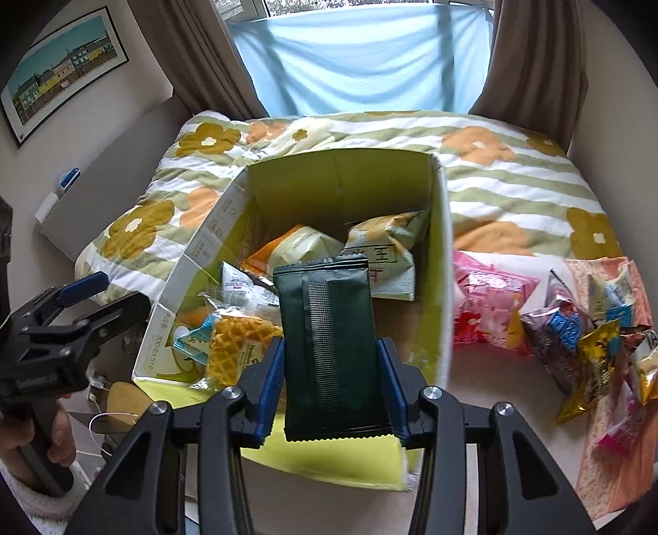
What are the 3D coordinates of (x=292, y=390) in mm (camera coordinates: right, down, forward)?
(-16, 48, 103)

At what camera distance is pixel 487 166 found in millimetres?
650

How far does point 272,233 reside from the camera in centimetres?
37.2

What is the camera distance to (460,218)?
54.1cm

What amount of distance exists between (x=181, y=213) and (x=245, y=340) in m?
0.737

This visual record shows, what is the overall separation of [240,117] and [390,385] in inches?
60.85

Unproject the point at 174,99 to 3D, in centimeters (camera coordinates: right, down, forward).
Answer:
(-89.0, -104.4, 95.3)

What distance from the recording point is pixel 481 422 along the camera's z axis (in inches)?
2.42

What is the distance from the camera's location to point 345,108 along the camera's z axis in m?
1.186

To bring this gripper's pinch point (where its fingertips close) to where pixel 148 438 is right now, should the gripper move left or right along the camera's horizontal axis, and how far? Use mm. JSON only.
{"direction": "left", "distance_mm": 55}

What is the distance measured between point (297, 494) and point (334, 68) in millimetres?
1566

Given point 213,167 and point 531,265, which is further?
point 213,167

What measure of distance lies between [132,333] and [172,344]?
104.9 cm

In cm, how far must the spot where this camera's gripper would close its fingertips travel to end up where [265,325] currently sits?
11.5

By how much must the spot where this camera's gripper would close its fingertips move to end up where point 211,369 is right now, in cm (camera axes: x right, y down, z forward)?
(-11.5, 4.8, 8.5)

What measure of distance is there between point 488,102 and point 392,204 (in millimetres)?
1115

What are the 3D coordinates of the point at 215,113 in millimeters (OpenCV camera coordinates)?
(-604, -892, 1016)

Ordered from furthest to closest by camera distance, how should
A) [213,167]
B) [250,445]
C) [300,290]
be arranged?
[213,167], [300,290], [250,445]

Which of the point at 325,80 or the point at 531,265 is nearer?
the point at 531,265

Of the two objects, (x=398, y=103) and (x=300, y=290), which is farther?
(x=398, y=103)

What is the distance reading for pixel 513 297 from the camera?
0.641ft

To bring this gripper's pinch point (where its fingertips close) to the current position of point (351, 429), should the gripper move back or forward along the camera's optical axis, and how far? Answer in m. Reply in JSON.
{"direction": "back", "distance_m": 0.028}

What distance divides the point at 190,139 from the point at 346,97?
85.1 centimetres

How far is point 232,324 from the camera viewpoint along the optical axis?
0.215 metres

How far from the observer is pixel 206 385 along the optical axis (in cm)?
21.8

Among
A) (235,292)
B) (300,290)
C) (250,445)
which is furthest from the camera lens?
(235,292)

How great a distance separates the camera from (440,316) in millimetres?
158
